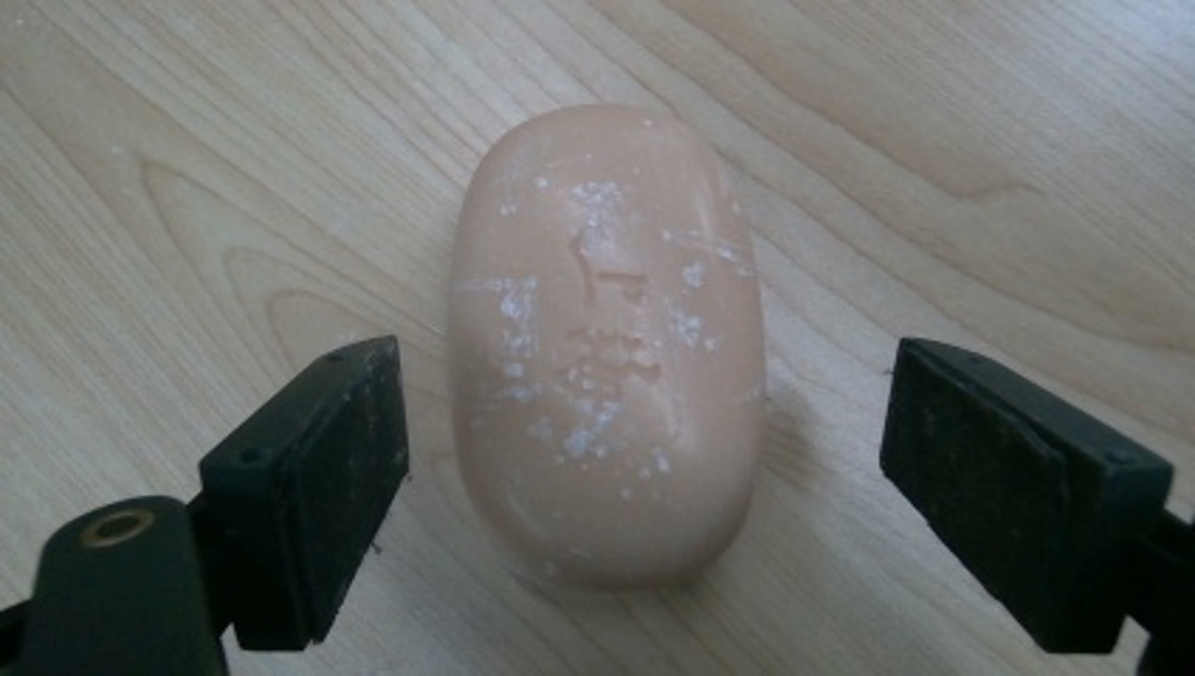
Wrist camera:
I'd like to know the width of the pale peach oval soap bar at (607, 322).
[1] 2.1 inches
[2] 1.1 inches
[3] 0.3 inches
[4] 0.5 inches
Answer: 1
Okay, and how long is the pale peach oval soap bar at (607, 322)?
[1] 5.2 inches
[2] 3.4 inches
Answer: 2
